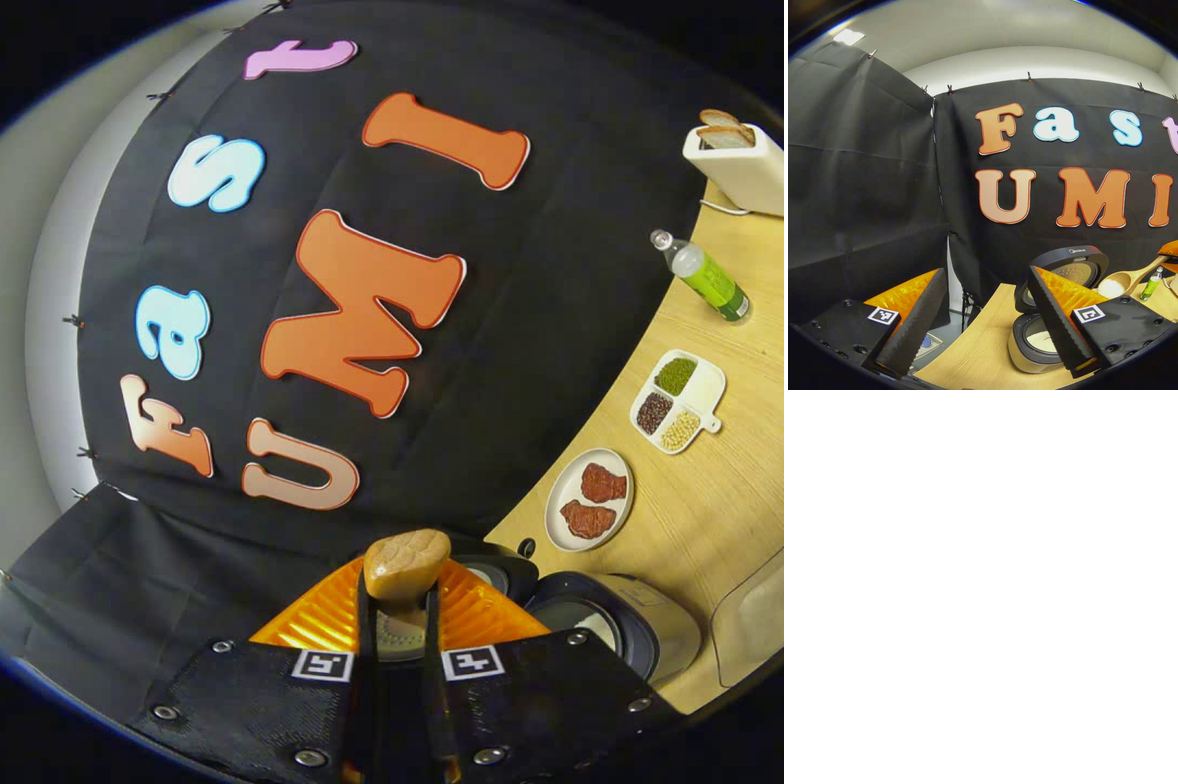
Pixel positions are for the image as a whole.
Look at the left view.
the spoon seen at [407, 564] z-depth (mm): 101
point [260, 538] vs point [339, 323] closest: point [339, 323]
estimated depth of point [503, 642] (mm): 71
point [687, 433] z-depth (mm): 376
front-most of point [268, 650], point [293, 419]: point [268, 650]
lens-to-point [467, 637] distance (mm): 75
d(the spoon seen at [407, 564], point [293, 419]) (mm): 695
